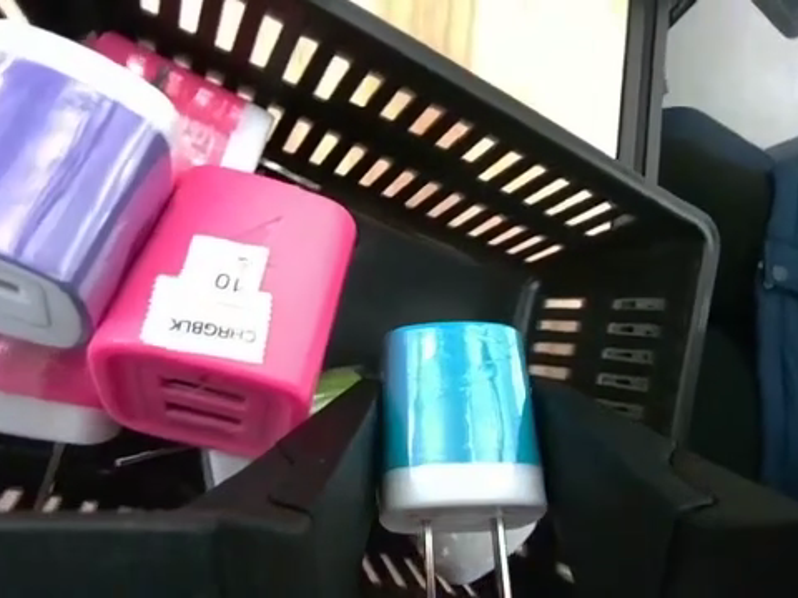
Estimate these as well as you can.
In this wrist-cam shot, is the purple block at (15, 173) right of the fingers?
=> Nope.
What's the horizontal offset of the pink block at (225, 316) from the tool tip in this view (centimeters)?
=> Left 3.7 centimeters.
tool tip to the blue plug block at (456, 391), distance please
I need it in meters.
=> Approx. 0.016 meters.
